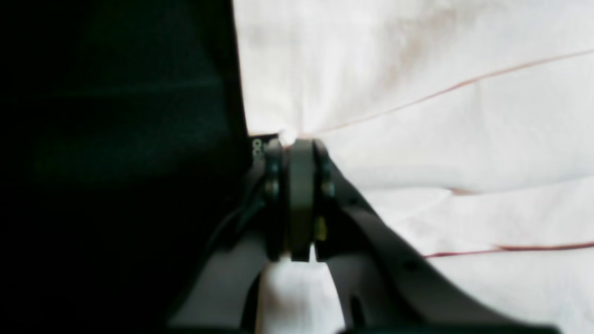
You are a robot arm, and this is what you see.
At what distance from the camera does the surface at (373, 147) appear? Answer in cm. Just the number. 11.7
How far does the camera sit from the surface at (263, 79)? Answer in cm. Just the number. 10.9
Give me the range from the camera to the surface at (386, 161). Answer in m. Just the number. 0.118
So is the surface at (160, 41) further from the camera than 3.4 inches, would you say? Yes
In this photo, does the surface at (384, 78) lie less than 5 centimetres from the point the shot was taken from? No
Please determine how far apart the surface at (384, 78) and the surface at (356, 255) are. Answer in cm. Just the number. 7.2
